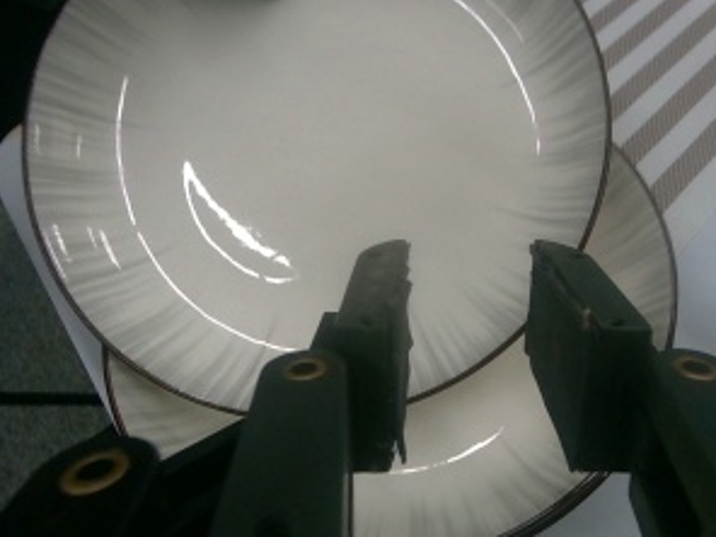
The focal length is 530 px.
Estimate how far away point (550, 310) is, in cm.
9.0
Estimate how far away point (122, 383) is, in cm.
16.1
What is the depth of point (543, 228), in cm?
16.9
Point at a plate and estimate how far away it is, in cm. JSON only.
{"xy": [272, 131], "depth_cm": 19.3}
